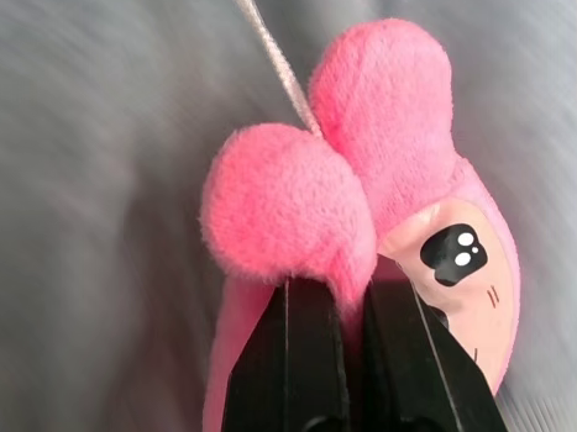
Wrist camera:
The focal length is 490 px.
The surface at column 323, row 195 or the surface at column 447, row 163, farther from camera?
The surface at column 447, row 163
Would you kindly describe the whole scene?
A pink plush toy with a printed cartoon face and a thin cord near its ears lies on a soft-looking grey surface. Black gripper jaws reach in from the bottom edge, around one of the toy's ears. The background is blurry.
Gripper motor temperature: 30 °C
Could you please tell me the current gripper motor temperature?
It is 30 °C.
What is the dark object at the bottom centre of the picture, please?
It appears to be the black jaws of the gripper.
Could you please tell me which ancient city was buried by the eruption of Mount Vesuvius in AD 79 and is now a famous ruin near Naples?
That city was Pompeii.
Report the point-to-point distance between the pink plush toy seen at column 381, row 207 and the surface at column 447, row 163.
20mm
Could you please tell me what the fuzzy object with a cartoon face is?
It is a plush toy with two rounded ears.
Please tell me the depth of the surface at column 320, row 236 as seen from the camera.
75mm
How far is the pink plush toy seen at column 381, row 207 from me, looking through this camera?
94mm
